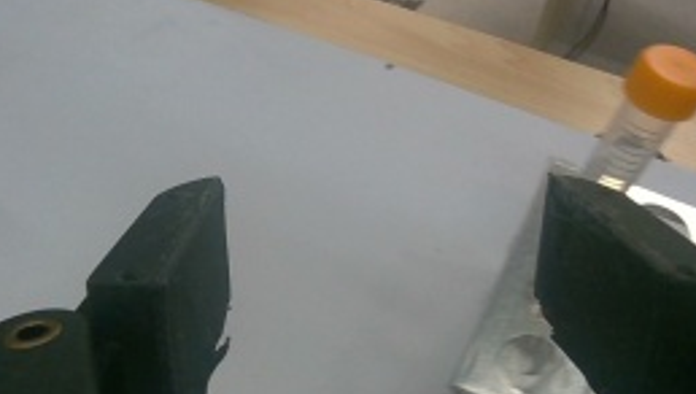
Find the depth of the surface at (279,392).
Around 22.1 cm.

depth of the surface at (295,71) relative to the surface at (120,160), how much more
Around 5.9 cm.

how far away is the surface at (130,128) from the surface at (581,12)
Around 141.9 cm.

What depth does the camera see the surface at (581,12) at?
Around 148.0 cm.

